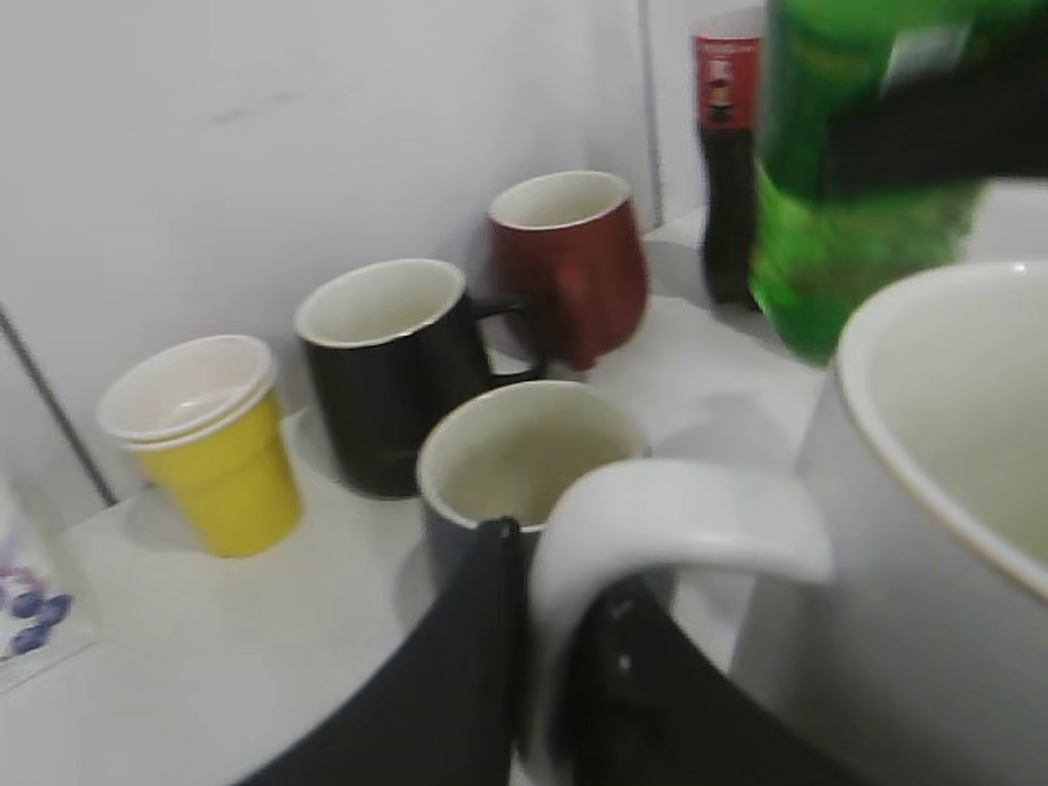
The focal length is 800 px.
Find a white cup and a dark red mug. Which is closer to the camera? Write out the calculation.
White cup: pixel (893, 639), depth ≈ 9.0 cm
Dark red mug: pixel (569, 254), depth ≈ 42.3 cm
Comparison: 9.0 < 42.3
Answer: white cup
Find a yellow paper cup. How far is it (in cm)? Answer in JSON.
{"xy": [226, 474], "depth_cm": 34.8}
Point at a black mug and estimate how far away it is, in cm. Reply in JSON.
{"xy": [423, 343], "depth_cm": 36.0}
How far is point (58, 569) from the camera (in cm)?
33.5
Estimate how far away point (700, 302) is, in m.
0.497
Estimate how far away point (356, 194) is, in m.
0.452
